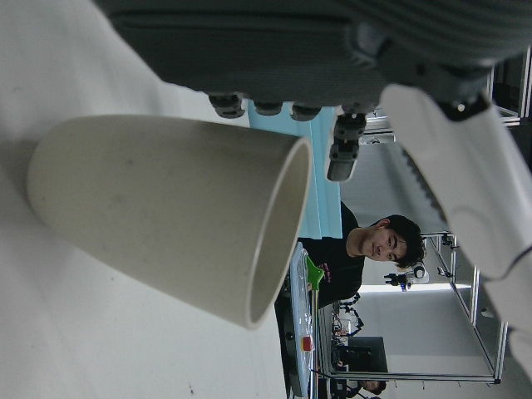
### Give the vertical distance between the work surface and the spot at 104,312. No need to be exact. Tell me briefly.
Its height is 0cm.

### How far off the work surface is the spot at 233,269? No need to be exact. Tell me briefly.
Its height is 10cm.

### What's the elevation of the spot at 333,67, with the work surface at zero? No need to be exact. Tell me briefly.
It's 13cm up.

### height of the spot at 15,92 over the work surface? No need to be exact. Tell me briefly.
Its height is 0cm.

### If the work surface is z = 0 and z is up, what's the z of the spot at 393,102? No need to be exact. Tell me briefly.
It's 15cm up.

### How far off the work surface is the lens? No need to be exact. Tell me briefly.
It's 14cm up.

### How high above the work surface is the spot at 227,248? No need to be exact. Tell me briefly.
It's 10cm up.

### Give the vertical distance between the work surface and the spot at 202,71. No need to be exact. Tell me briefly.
It's 11cm up.

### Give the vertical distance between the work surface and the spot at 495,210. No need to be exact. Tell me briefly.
Its height is 17cm.

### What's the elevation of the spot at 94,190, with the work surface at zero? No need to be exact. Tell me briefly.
Its height is 5cm.

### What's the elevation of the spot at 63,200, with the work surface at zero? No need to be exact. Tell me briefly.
Its height is 3cm.

